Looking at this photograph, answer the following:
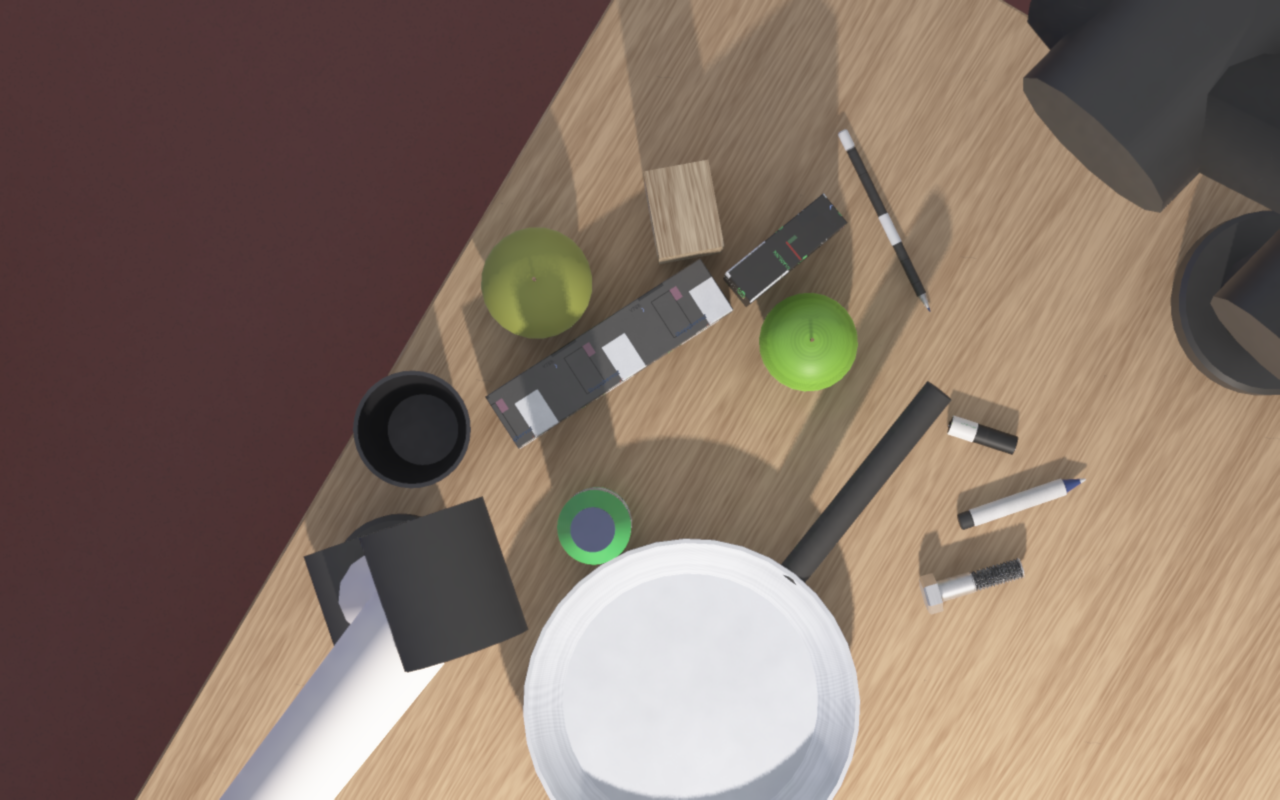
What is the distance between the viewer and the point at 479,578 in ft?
4.287

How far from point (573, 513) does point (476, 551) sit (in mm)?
304

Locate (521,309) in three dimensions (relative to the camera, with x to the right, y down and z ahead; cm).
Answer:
(-8.3, -6.4, 167.0)

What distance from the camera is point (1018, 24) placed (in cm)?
174.1

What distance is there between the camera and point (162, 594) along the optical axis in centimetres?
234.5

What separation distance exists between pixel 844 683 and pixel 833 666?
0.016m

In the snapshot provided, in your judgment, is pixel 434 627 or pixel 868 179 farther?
pixel 868 179

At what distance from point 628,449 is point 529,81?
0.717 m

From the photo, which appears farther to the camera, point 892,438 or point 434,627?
point 892,438

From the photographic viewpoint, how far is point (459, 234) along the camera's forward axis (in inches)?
92.52

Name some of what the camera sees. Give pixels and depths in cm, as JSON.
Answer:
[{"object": "pan", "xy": [707, 664], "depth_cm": 173.0}, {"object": "battery", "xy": [982, 435], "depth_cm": 172.2}]

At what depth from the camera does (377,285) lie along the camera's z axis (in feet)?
7.708

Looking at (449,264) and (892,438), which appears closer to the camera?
(892,438)

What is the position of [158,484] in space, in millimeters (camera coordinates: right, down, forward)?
(-477, 84, 2347)

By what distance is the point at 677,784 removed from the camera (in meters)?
1.729

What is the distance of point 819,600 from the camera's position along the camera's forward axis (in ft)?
5.544

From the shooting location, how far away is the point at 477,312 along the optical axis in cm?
173.8

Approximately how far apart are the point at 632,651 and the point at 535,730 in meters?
0.094
